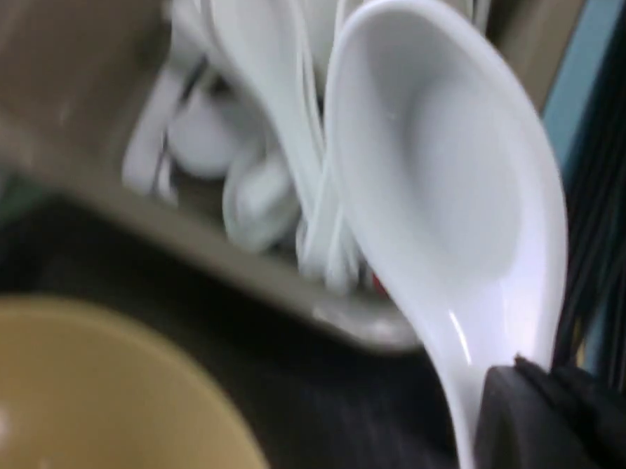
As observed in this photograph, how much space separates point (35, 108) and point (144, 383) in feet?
0.463

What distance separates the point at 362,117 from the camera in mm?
152

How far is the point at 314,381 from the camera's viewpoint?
1.033 ft

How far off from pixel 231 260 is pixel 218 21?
0.130 meters

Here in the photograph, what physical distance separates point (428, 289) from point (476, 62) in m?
0.051

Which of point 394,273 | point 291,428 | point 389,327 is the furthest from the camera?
point 291,428

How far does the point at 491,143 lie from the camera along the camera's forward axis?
0.468 ft

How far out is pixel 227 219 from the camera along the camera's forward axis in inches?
12.28

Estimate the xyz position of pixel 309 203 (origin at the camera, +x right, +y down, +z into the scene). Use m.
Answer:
(-0.002, -0.013, 0.278)

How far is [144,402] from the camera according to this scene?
0.844 ft

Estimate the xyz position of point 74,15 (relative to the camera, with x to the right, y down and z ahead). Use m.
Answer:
(-0.119, -0.109, 0.318)

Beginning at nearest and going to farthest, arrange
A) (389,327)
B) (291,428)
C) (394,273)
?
1. (394,273)
2. (389,327)
3. (291,428)

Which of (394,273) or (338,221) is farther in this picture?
(338,221)

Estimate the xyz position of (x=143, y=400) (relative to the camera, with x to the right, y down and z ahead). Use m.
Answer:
(-0.069, 0.068, 0.257)

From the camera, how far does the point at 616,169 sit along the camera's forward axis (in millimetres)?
341

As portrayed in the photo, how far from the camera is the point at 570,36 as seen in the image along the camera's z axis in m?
0.269

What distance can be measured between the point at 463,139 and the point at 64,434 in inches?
9.13

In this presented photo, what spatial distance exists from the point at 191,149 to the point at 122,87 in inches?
2.25

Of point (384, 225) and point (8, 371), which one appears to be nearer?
point (384, 225)

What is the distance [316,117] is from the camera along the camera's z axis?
11.43 inches

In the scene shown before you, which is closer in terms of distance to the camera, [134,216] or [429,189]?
[429,189]

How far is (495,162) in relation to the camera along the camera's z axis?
143mm

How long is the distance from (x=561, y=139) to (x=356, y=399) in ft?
0.501
